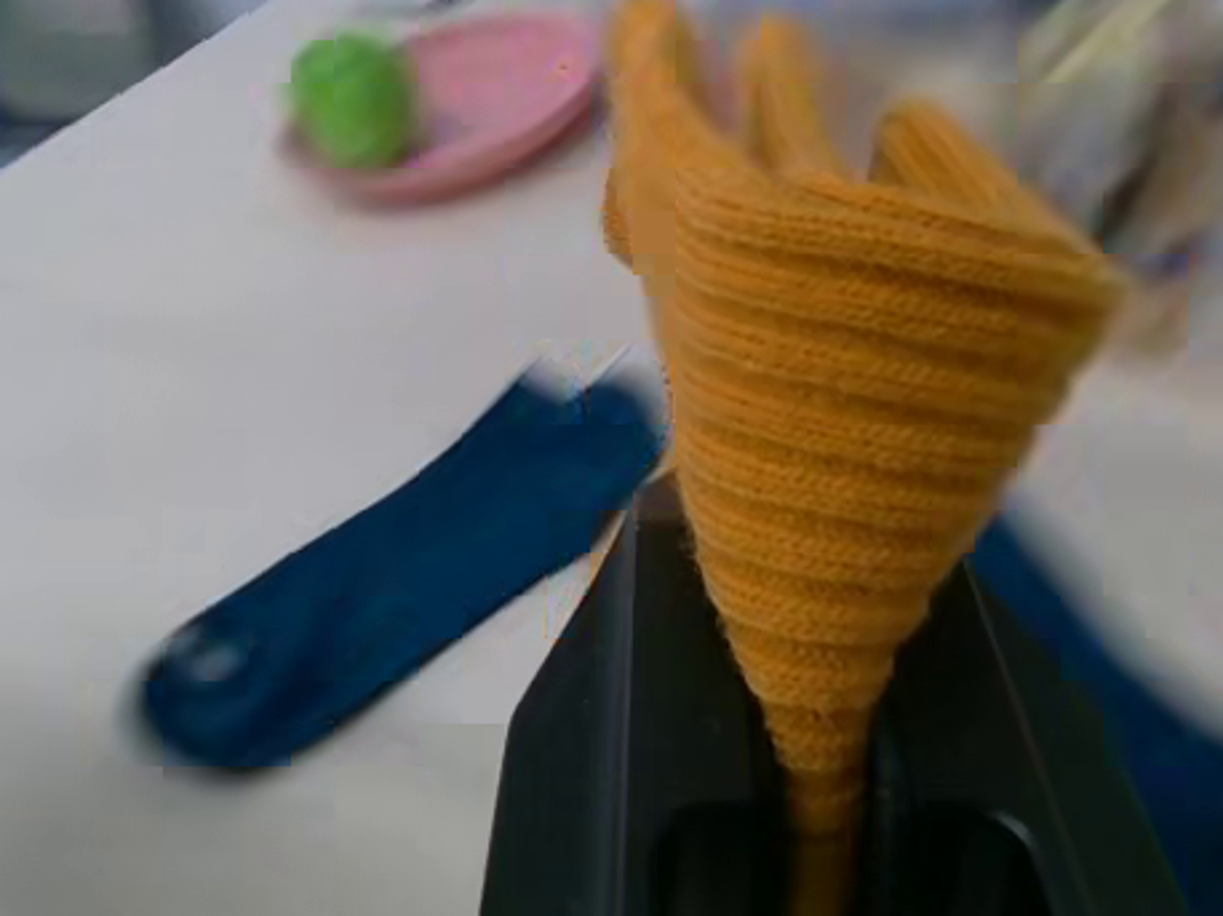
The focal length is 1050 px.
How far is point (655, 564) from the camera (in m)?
0.070
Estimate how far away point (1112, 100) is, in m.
0.319
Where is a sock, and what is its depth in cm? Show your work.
Location: (263, 676)
Endpoints: (169, 748), (638, 403)
Size in the image = sqrt((638 - 169)^2 + (748 - 403)^2) = 582 px
Physical size: about 19.4 cm
Distance from the camera = focal length * physical size / size in the image = 1050 * 19.4 / 582 = 35.0 cm
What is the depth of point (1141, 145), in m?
0.330
